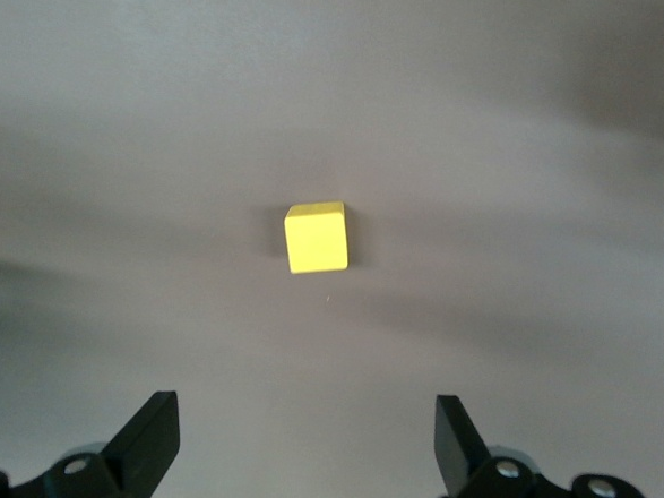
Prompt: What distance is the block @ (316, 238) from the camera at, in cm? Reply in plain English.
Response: Along the camera's viewing axis, the block @ (316, 238) is 36.9 centimeters out.

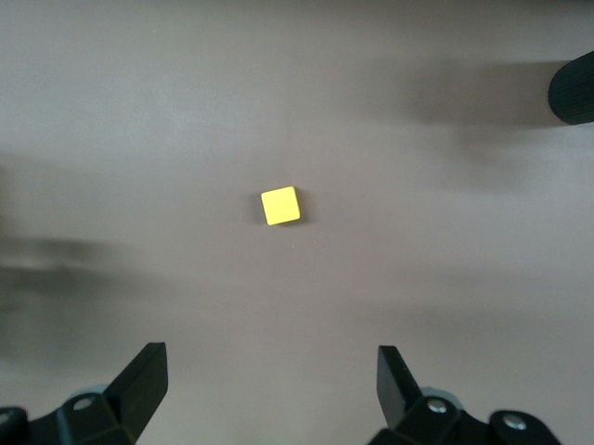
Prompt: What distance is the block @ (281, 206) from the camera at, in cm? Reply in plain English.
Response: Along the camera's viewing axis, the block @ (281, 206) is 53.7 centimeters out.

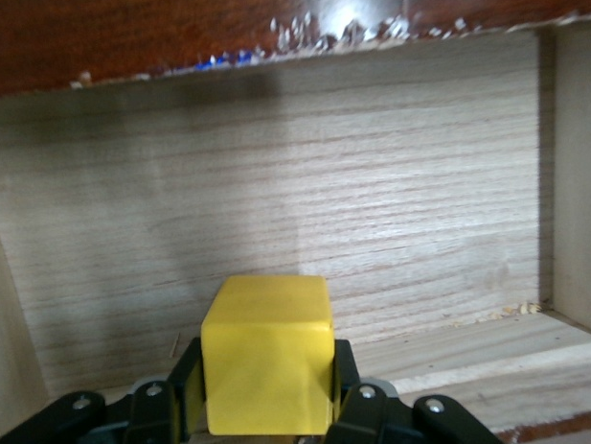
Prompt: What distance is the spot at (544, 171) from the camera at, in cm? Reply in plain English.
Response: Along the camera's viewing axis, the spot at (544, 171) is 21.3 centimeters out.

